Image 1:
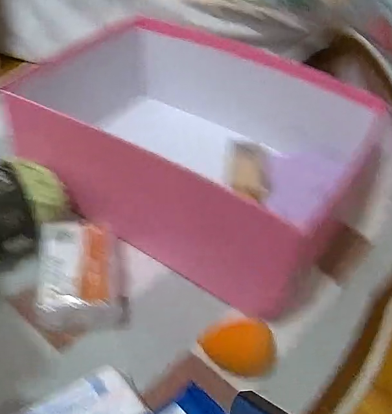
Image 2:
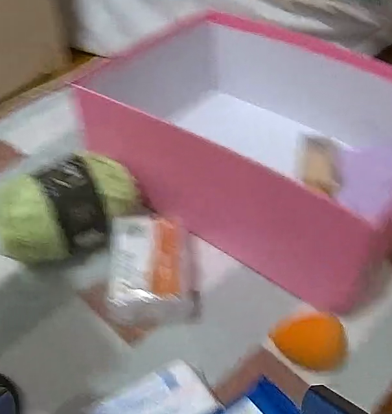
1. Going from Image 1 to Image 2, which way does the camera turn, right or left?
Left.
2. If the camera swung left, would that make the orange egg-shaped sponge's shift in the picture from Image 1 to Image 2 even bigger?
Yes.
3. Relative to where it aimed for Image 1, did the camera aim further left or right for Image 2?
Left.
